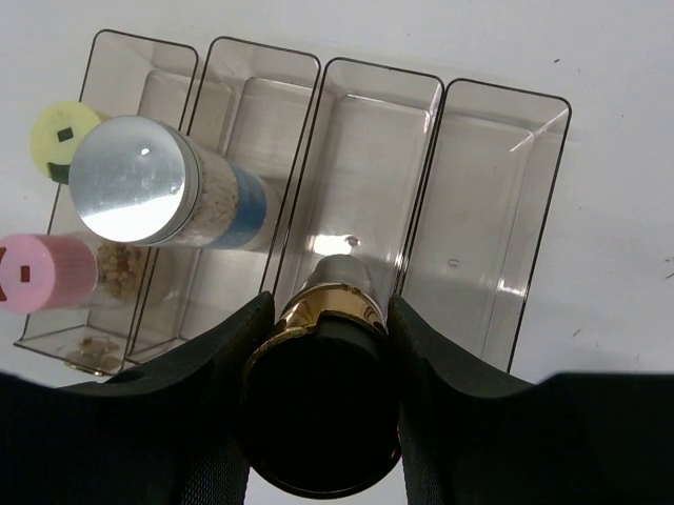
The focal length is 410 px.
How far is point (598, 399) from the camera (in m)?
0.033
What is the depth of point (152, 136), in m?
0.178
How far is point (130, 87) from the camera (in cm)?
33.7
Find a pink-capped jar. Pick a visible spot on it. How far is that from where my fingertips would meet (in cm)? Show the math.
Where the fingertips would meet: pixel (330, 302), depth ≈ 14.9 cm
Pink-capped jar: pixel (76, 270), depth ≈ 24.1 cm
Forward = object depth − fingertip depth = 24.1 − 14.9 = 9.2 cm
Right of the fingertips ≈ -15.3 cm
Down from the fingertips ≈ -0.6 cm
Total distance = √(forward² + right² + down²) = √(9.2² + (-15.3)² + (-0.6)²) = 17.9 cm
